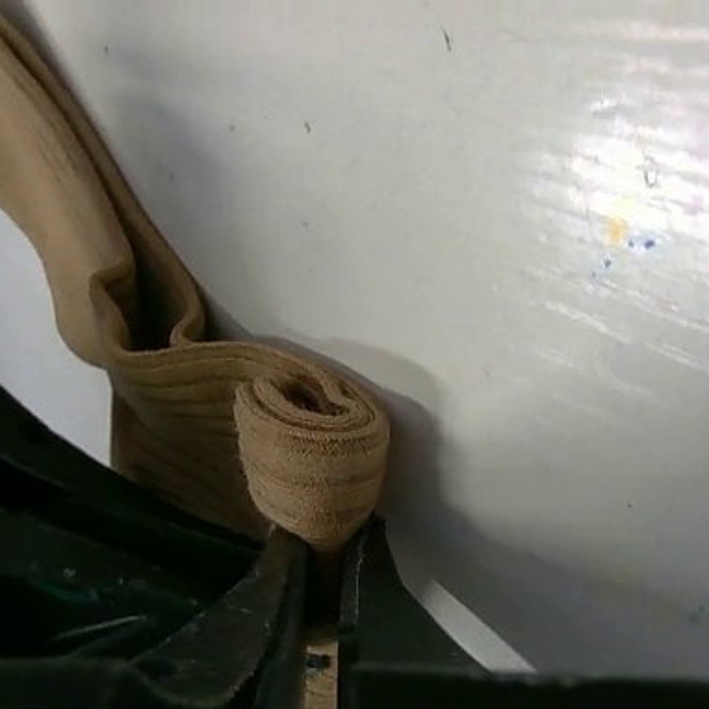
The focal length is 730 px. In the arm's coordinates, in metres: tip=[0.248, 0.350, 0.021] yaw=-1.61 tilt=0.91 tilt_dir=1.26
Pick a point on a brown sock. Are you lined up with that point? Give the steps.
Brown sock: at (244, 435)
Going straight down, the gripper lands at: (374, 509)
Offset right in the picture ~ -0.013 m
Offset up in the picture ~ 0.023 m
Picture right, in the arm's axes = (cos(yaw), sin(yaw)) = (cos(-1.61), sin(-1.61)) = (-0.039, -0.999)
Picture up, in the arm's axes = (-sin(yaw), cos(yaw)) = (0.999, -0.039)
Move = offset right * picture right + offset up * picture up = -0.013 * (-0.039, -0.999) + 0.023 * (0.999, -0.039) = (0.023, 0.012) m
New position = tip + move = (0.248, 0.350) + (0.023, 0.012) = (0.271, 0.362) m
Length of the move = sqrt(0.023**2 + 0.012**2) = 0.026 m
Lined up (within 0.02 m)? 0.026 >= 0.02, so no
